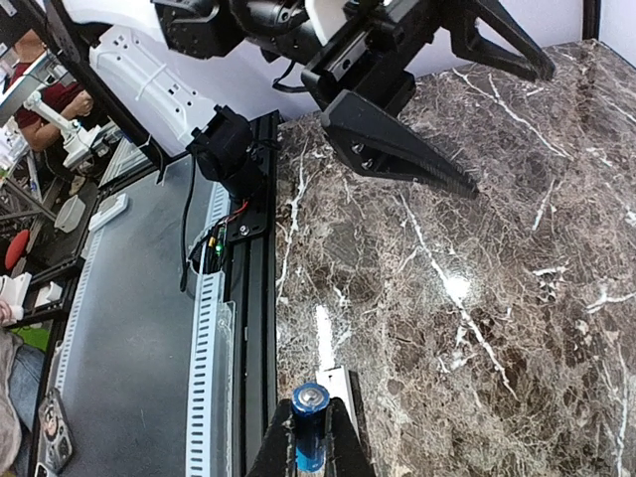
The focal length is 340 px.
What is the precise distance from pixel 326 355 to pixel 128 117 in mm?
610

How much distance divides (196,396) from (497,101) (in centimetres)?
60.3

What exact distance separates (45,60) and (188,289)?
71.3 cm

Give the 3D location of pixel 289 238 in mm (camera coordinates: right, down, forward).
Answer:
(-26, -1, 462)

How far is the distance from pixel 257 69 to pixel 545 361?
63.1cm

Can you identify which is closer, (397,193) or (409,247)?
(409,247)

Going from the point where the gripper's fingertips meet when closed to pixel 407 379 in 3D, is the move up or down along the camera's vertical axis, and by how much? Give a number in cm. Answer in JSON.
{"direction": "down", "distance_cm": 8.5}

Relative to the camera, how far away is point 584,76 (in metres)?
0.404

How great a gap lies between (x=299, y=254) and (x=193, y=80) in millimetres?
418

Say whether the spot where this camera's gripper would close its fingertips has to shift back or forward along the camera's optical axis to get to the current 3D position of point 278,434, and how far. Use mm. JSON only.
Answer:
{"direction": "back", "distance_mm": 22}

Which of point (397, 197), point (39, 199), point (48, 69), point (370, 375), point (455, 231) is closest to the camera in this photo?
point (370, 375)

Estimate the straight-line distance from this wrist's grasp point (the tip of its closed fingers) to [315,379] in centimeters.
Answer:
26.6

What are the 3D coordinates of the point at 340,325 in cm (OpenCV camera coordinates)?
(3.5, 9.5, 36.5)

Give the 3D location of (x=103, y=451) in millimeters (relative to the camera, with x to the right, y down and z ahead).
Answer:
(-308, 319, 379)

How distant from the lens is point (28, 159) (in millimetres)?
2475

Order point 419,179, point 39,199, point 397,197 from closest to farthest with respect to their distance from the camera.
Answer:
point 419,179 → point 397,197 → point 39,199

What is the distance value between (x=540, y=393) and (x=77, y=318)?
2.490ft

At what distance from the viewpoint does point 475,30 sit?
0.542ft

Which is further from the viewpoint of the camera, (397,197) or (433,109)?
(433,109)

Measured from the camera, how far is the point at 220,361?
395 millimetres

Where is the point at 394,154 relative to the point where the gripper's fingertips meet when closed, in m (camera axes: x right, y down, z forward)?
(0.039, -0.091, 0.055)

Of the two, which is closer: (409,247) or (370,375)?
(370,375)

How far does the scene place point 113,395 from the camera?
1.408 feet

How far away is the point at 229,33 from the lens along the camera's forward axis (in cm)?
21.8

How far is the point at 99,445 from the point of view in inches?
15.24

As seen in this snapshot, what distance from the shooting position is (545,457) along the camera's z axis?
0.683 ft

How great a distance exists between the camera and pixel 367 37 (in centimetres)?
15.6
